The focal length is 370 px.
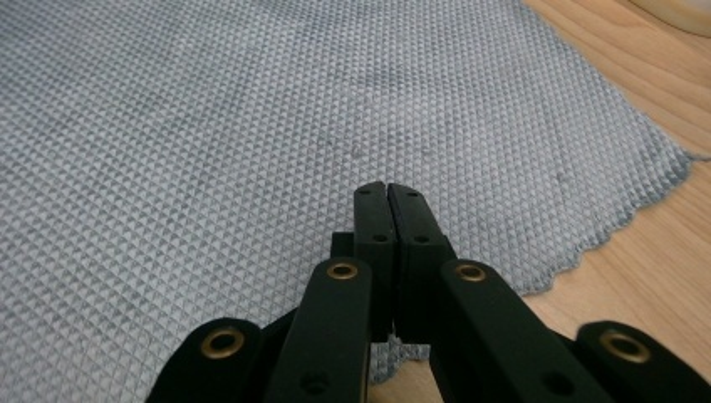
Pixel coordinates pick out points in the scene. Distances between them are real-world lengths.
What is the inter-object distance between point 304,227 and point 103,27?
13.0cm

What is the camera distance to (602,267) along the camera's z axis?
11.5 centimetres

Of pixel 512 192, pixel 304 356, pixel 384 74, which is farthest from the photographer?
pixel 384 74

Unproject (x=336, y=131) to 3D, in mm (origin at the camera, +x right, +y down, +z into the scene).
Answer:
(-6, -24, 125)

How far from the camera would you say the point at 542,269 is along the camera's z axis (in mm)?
115

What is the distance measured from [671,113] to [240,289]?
175 mm

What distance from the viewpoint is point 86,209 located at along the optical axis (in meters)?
0.10

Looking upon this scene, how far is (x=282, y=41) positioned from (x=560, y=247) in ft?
0.43

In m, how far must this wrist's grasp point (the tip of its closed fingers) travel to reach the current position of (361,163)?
0.02

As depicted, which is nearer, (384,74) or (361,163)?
(361,163)

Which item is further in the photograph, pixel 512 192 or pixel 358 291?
pixel 512 192

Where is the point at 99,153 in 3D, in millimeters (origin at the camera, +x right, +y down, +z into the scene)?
(-82, -15, 117)

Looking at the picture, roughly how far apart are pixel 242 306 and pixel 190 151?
54 mm

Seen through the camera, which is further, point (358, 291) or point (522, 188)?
point (522, 188)

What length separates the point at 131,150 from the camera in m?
0.12

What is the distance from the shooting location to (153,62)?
0.467 feet

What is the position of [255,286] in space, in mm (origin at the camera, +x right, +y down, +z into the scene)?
(-27, 23, 98)

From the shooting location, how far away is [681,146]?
0.450 feet

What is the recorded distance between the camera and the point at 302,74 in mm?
147

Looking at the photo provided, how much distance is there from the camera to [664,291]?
112 millimetres

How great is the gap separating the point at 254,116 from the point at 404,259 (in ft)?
0.27

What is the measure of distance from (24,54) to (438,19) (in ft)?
0.55

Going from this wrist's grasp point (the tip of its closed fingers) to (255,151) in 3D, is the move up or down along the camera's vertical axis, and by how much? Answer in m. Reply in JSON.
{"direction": "up", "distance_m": 0.023}

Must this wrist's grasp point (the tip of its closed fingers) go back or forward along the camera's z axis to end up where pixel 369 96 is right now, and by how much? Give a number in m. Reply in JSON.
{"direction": "forward", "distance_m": 0.030}

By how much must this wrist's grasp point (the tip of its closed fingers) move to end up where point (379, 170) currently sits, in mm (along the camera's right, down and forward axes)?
(-1, -16, 4)

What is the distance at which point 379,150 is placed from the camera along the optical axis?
0.13 metres

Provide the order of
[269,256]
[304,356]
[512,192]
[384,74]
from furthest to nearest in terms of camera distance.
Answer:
1. [384,74]
2. [512,192]
3. [269,256]
4. [304,356]
